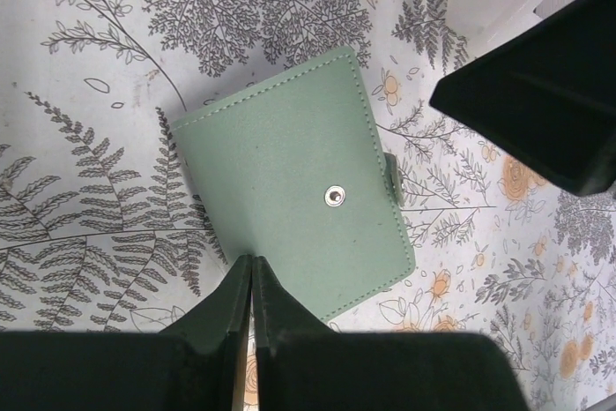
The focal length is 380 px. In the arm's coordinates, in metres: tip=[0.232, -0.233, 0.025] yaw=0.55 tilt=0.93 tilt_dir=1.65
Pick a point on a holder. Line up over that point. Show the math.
Holder: pixel (288, 176)
Going straight down, the gripper lands at: (228, 255)
Gap right in the image: about 0.014 m
Gap up in the image: about 0.035 m
Image right, in the arm's axes = (cos(yaw), sin(yaw)) = (cos(0.55), sin(0.55)) = (0.853, 0.523)
Image up, in the arm's axes = (-sin(yaw), cos(yaw)) = (-0.523, 0.853)
Move = gap right * image right + gap up * image up = 0.014 * (0.853, 0.523) + 0.035 * (-0.523, 0.853) = (-0.006, 0.037) m
New position = tip + move = (0.232, -0.233) + (-0.006, 0.037) = (0.226, -0.196) m
Distance to move = sqrt((-0.006)^2 + 0.037^2) = 0.037 m
Lined up already (within 0.02 m)? 0.037 >= 0.02, so no
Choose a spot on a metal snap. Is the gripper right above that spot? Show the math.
Metal snap: pixel (334, 196)
Going straight down, the gripper lands at: (228, 255)
Gap right in the image: about 0.035 m
Gap up in the image: about 0.027 m
Image right, in the arm's axes = (cos(yaw), sin(yaw)) = (cos(0.55), sin(0.55)) = (0.853, 0.523)
Image up, in the arm's axes = (-sin(yaw), cos(yaw)) = (-0.523, 0.853)
Move = gap right * image right + gap up * image up = 0.035 * (0.853, 0.523) + 0.027 * (-0.523, 0.853) = (0.016, 0.041) m
New position = tip + move = (0.232, -0.233) + (0.016, 0.041) = (0.248, -0.192) m
Distance to move = sqrt(0.016^2 + 0.041^2) = 0.044 m
Lined up (within 0.02 m)? 0.044 >= 0.02, so no
